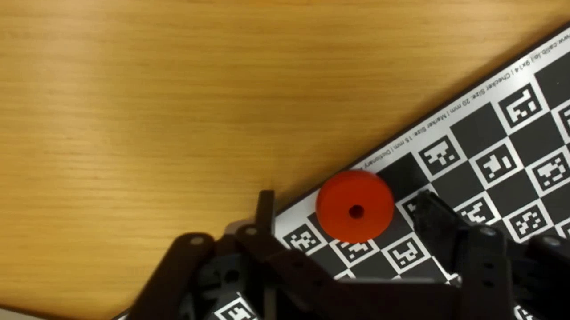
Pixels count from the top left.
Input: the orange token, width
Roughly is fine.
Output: 4 centimetres
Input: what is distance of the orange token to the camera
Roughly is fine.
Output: 15 centimetres
